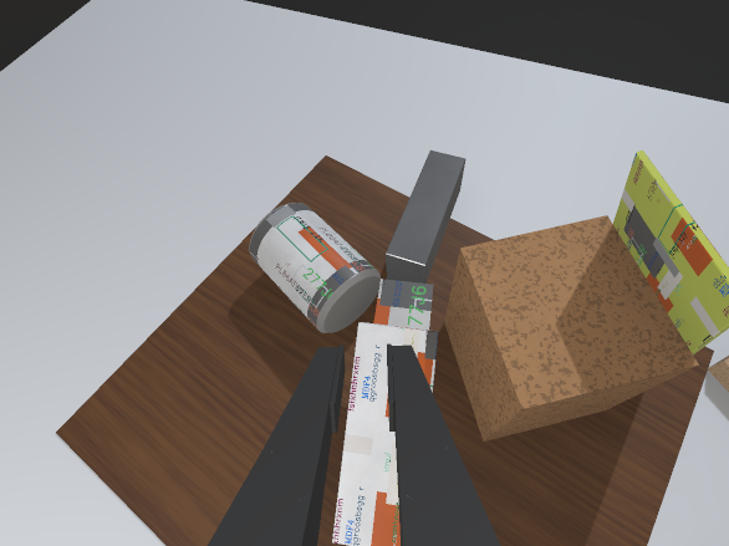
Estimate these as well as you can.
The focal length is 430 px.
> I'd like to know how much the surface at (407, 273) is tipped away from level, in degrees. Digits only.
90
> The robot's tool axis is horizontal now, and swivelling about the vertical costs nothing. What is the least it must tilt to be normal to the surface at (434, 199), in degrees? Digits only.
90
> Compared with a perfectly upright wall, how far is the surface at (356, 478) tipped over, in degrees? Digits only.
67
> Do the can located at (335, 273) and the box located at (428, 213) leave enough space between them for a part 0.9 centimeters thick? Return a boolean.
True
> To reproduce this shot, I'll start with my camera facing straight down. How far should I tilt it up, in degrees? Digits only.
29
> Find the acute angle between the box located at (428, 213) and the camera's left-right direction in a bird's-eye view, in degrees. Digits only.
68
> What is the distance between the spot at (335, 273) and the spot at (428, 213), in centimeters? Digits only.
11.3
